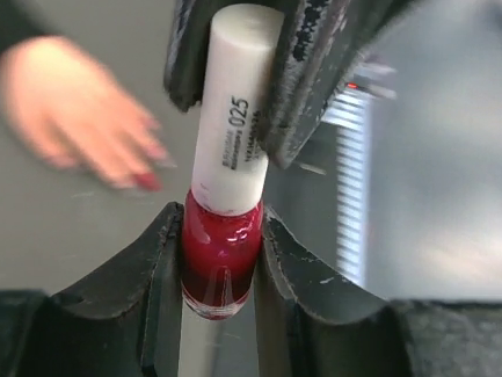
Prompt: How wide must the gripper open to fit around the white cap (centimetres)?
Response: 1.1 cm

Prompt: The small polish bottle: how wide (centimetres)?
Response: 1.6 cm

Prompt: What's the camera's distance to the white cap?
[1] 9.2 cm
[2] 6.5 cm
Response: 1

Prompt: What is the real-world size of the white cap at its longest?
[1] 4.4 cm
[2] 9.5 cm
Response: 1

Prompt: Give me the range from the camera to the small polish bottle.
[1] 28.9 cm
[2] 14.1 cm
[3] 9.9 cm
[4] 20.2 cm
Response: 3

